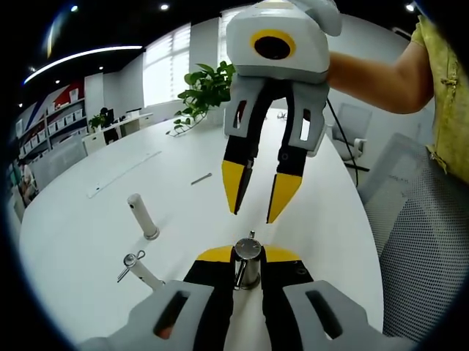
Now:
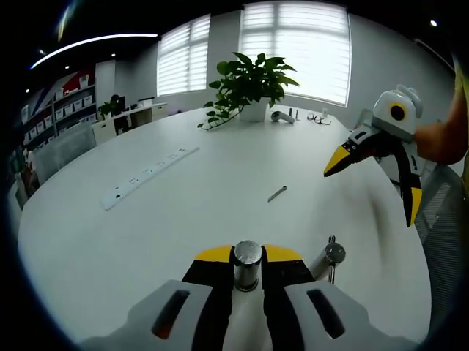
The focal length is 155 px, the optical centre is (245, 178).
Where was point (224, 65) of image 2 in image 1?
[189, 76]
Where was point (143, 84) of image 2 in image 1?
[130, 96]
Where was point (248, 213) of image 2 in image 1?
[174, 191]
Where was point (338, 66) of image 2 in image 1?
hidden
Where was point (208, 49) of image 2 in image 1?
[190, 58]
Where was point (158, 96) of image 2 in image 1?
[145, 106]
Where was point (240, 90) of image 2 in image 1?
[202, 97]
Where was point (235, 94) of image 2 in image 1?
[199, 102]
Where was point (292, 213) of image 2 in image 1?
[207, 191]
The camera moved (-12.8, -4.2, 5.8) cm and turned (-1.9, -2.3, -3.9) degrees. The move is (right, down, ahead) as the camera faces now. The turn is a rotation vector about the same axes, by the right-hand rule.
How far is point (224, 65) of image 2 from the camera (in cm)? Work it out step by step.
Match in image 1: (189, 76)
Lens distortion: too large to triangulate
Depth ~ 57.4 cm
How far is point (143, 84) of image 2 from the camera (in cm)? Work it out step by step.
Match in image 1: (130, 96)
Lens distortion: too large to triangulate
Depth ~ 302.8 cm
